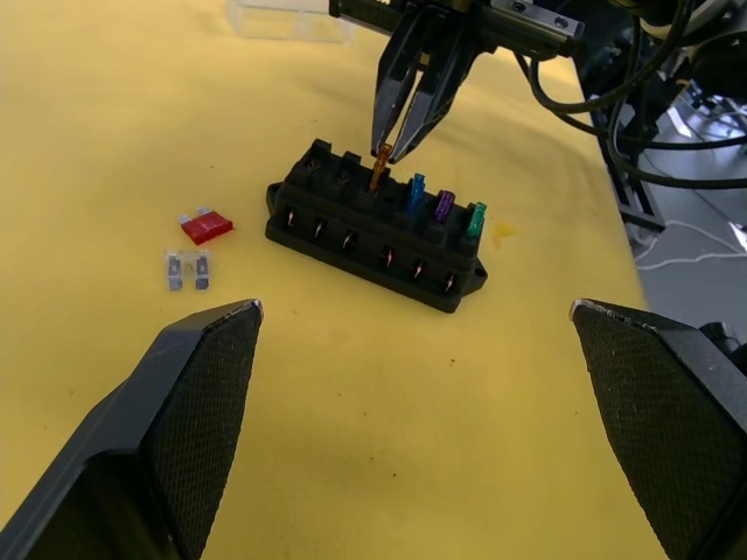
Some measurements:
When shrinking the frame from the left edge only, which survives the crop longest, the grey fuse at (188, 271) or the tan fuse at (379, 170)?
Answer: The tan fuse.
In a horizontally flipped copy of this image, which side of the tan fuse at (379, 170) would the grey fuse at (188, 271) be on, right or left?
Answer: Right.
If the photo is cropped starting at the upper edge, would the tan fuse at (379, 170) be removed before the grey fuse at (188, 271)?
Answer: Yes.
